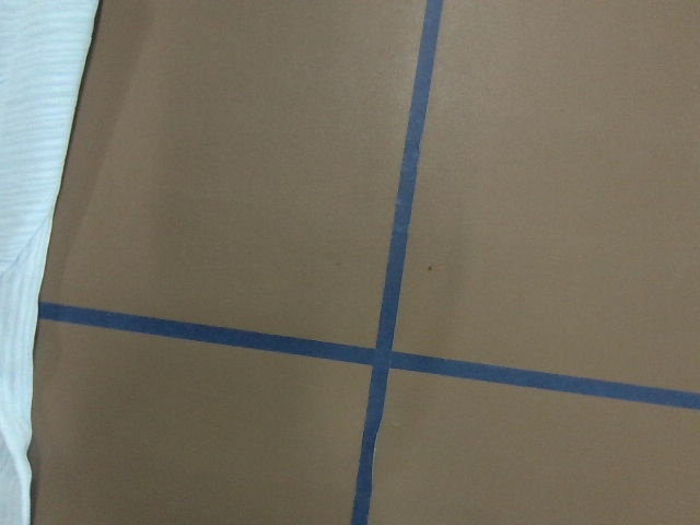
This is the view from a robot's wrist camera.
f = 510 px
Point x=218, y=175 — depth in millimeters? A rough figure will do.
=> 303
Guess how far point x=422, y=174 is from the lens. I need it in millimeters. A rough figure will do.
=> 309
depth of point x=166, y=49
I need it in millimeters. A rough figure will do.
=> 307
